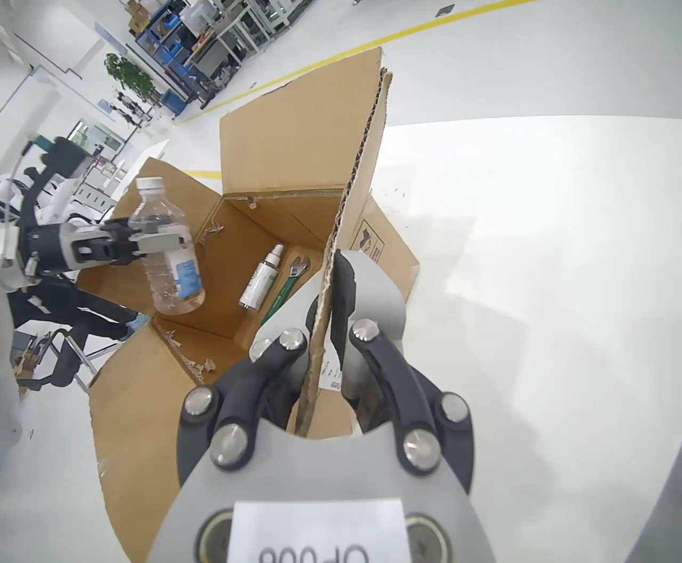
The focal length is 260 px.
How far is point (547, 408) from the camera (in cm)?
21.8
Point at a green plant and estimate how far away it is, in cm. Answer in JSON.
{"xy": [128, 80], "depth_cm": 484.2}
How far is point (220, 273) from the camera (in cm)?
40.3
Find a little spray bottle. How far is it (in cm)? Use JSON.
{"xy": [262, 283], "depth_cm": 42.4}
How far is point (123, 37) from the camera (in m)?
4.29
